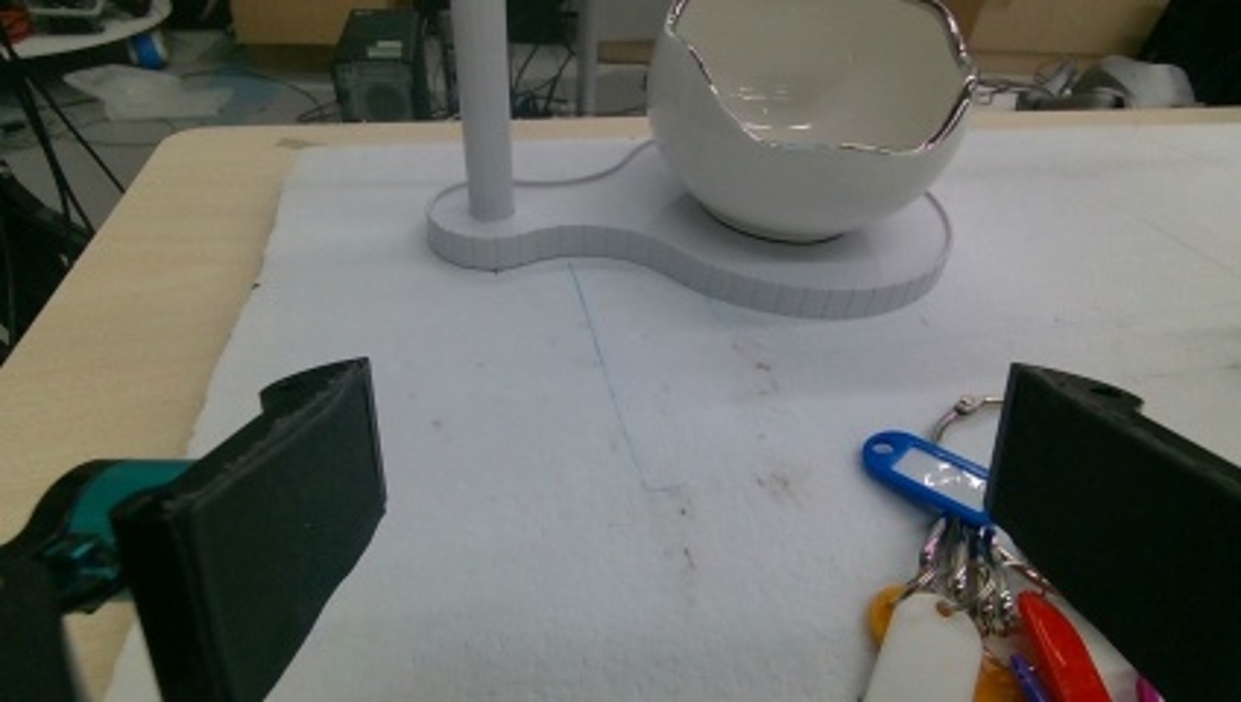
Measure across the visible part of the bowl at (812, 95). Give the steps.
Physical size ≈ 12.1 cm
Edge pixels: (651, 121), (964, 121)
Size in the image = 964 - 651 = 313 px
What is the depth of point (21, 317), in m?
0.877
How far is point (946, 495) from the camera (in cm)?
18.9
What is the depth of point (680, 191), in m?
0.314
